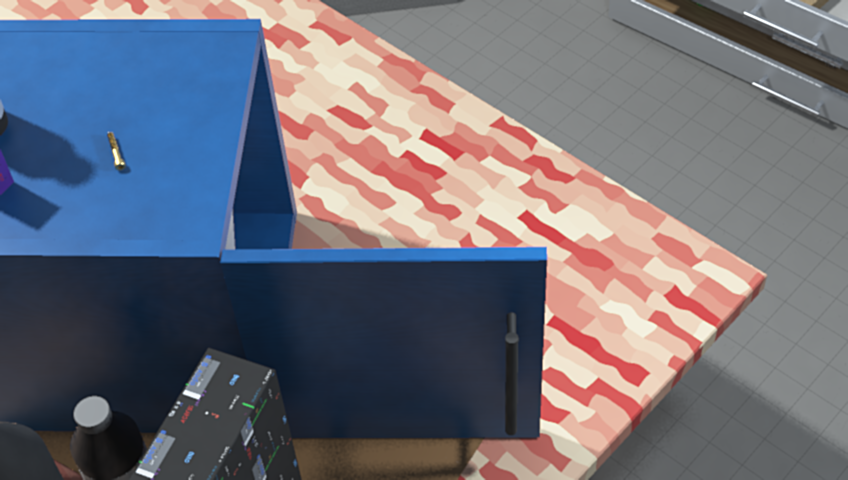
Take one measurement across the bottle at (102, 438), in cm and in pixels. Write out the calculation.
Physical span ~ 6.1 cm
Endpoints: (71, 438), (142, 438)
Apparent span = 142 - 71 = 71 px
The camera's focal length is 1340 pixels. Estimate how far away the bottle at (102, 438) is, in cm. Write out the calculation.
Depth = focal length * physical span / apparent span = 1340 * 6.1 / 71 = 115.1 cm
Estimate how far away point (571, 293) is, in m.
1.423
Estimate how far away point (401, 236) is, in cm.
148.2
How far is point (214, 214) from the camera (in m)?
1.134
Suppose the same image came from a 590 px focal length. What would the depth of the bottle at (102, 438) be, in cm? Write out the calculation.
Depth = focal length * physical span / apparent span = 590 * 6.1 / 71 = 50.7 cm
